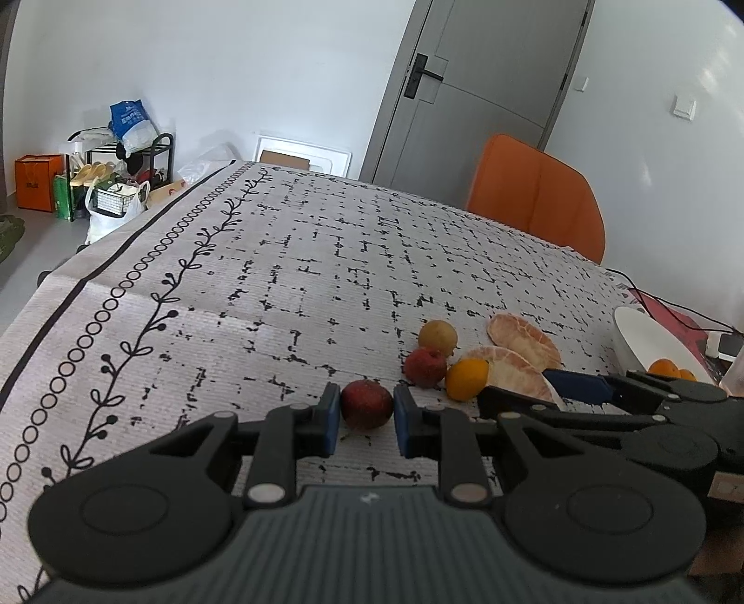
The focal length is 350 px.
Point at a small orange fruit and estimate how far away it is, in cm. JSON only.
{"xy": [466, 378], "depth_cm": 18.6}
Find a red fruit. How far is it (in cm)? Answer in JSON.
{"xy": [365, 401], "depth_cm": 13.9}
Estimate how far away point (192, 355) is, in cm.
16.5
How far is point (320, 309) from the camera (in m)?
0.23
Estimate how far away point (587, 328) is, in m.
0.33
